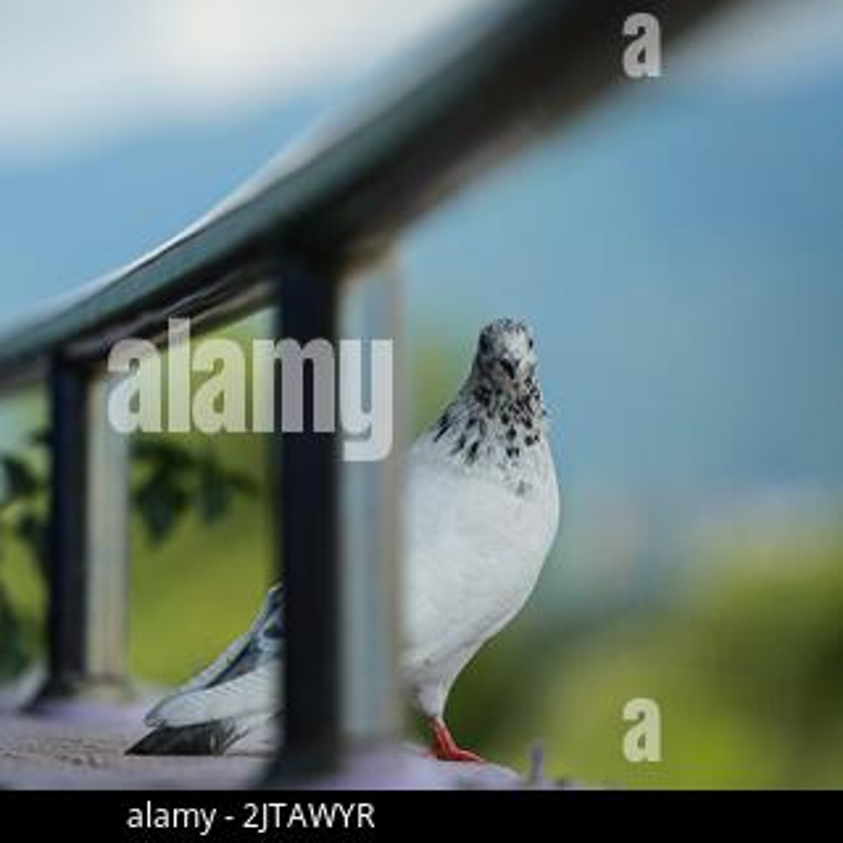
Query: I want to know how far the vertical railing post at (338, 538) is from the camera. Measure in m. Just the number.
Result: 1.73
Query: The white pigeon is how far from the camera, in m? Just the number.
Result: 1.72
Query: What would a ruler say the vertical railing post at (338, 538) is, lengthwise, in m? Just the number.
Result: 0.25
